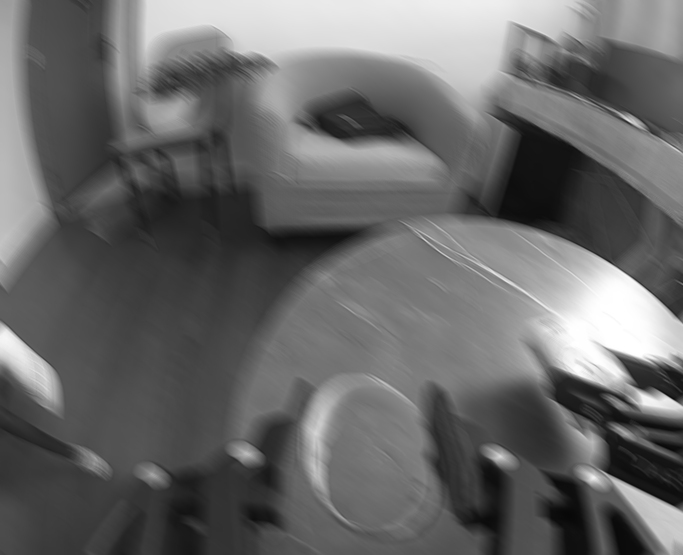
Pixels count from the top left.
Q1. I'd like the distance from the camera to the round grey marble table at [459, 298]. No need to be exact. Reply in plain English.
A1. About 25 cm.

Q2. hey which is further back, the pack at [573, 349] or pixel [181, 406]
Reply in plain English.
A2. Pixel [181, 406] is the farther one.

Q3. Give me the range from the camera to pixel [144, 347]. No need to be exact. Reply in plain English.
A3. Maybe 81 cm.

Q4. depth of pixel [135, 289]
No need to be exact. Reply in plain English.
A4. It's 99 cm away.

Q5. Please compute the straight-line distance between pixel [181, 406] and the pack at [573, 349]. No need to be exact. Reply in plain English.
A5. About 80 cm apart.

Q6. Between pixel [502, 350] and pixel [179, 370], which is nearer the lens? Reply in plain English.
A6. Pretty sure it's pixel [502, 350].

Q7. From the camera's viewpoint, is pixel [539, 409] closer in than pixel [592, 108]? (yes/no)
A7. Yes.

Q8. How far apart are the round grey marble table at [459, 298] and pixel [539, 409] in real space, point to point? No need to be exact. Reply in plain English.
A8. Around 11 cm, point to point.

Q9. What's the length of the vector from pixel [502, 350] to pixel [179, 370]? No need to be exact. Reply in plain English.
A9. Roughly 80 cm in a straight line.

